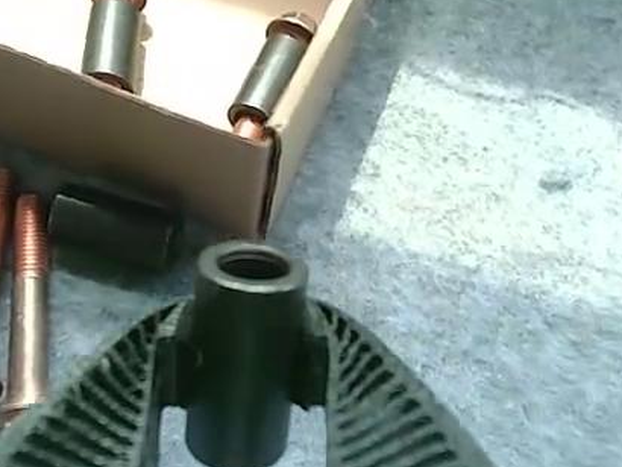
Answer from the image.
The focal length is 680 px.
the black sleeve located at (240, 352) camera range:
0.105 meters
depth to point (266, 338):
0.105 meters
farther-by point (566, 91) vs point (331, 272):
0.054 meters
point (510, 440) depth value:
0.189 meters
estimated depth of point (64, 6):
0.240 meters
